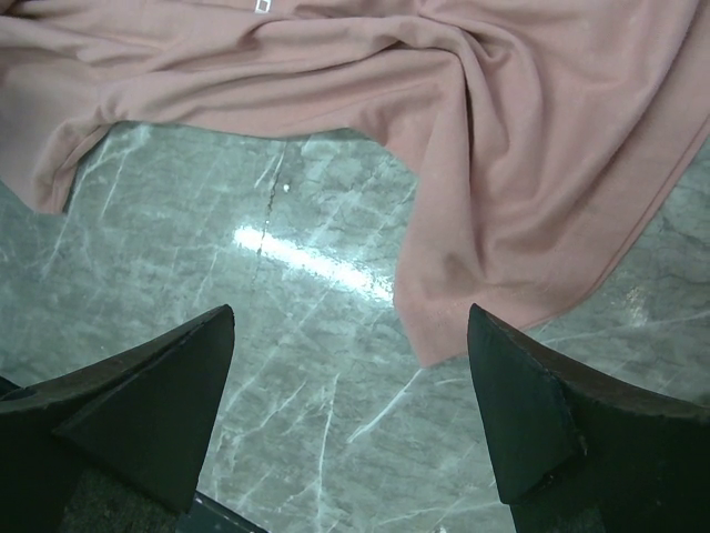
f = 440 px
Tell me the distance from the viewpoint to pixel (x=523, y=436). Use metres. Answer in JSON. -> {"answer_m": 0.095}
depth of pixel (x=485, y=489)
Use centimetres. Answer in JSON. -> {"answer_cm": 26.8}
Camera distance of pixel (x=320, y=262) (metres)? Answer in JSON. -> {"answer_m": 0.281}
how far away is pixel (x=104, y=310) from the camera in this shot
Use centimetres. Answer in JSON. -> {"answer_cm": 35.1}
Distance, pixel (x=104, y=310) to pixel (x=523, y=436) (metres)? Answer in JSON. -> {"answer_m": 0.354}
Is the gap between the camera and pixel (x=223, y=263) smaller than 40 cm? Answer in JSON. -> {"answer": true}
